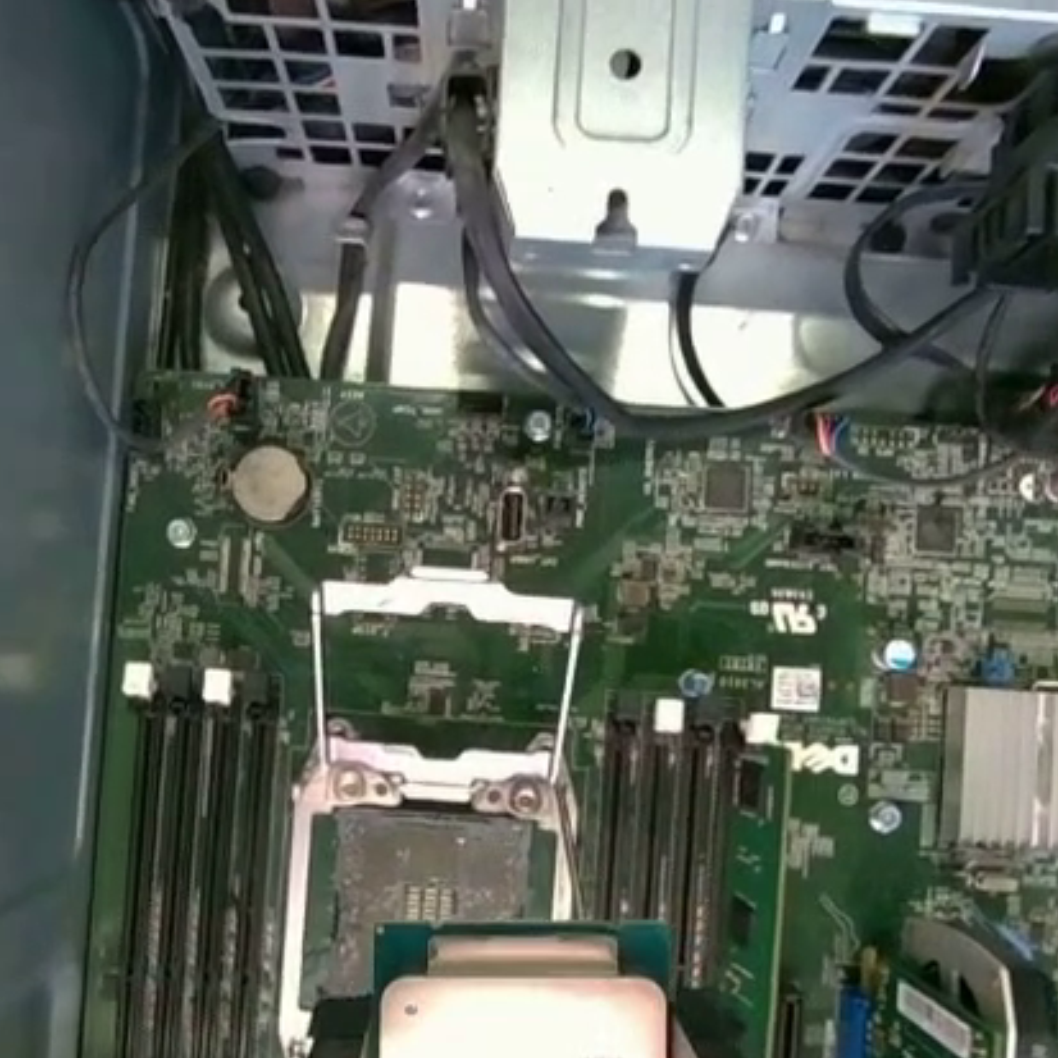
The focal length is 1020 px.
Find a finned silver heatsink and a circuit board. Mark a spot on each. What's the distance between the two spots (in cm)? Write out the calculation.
Finned silver heatsink: at (1038, 759), depth ~ 26.3 cm
Circuit board: at (749, 580), depth ~ 27.5 cm
Gap across the image ~ 8.7 cm
Depth gap = 27.5 - 26.3 = 1.2 cm
Straight-line distance = sqrt(gap across the image**2 + depth gap**2) = sqrt(8.7**2 + 1.2**2) = 8.8 cm
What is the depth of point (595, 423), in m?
0.276
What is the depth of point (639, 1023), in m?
0.147
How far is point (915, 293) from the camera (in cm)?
29.2
